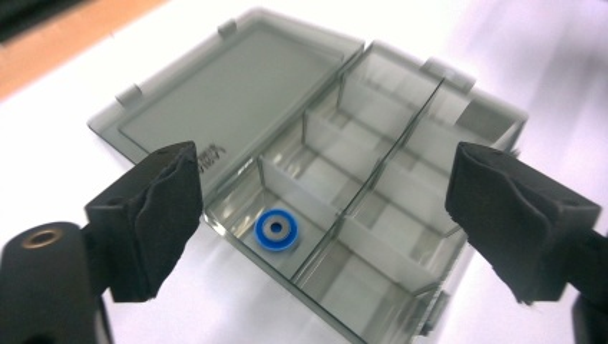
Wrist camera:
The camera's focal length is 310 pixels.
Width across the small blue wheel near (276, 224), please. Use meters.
0.03m.

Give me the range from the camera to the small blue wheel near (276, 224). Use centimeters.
21cm.

